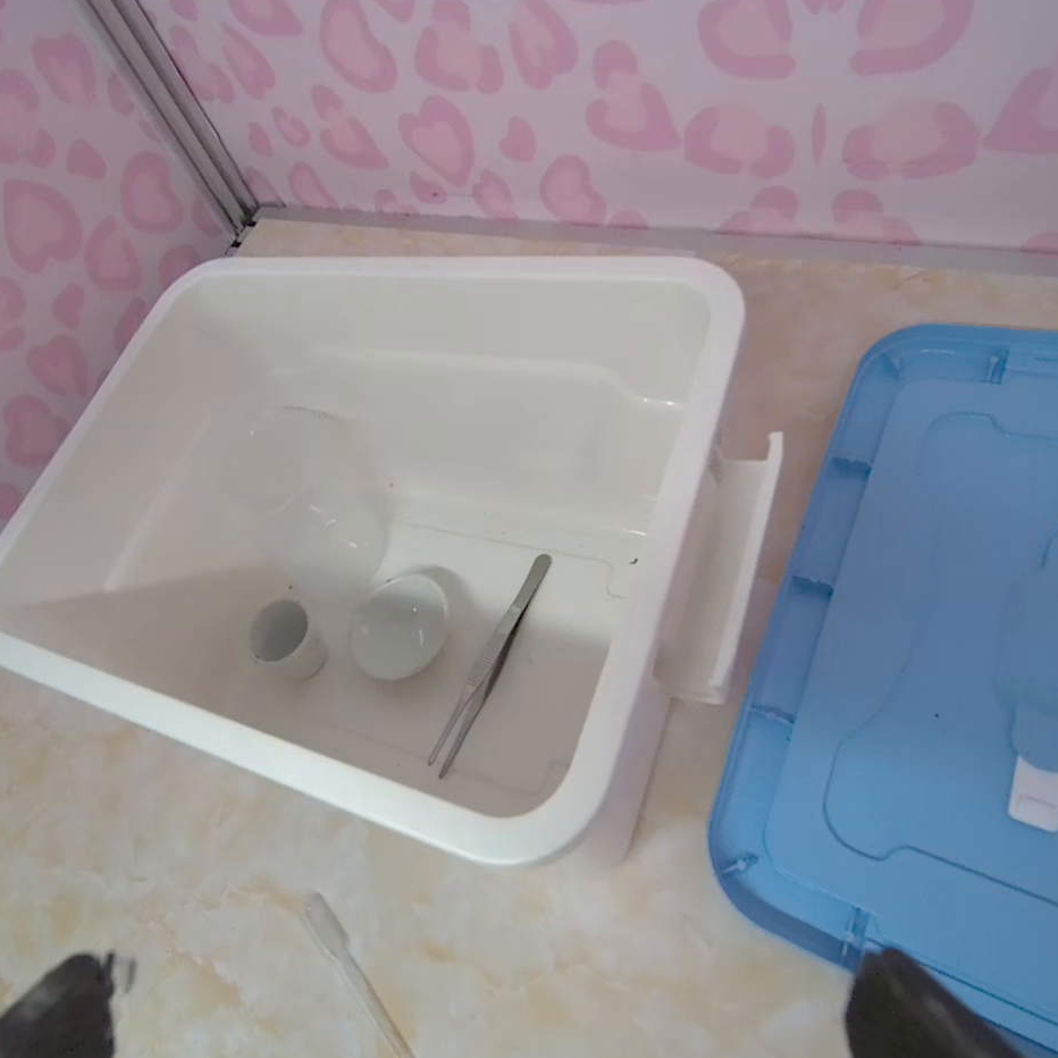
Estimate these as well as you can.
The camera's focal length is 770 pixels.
Say the white handle is blown leftward. Does it drift toward the edge or the middle of the image?
the middle
Would tapping the white handle from the left move it closer to the middle of the image?
no
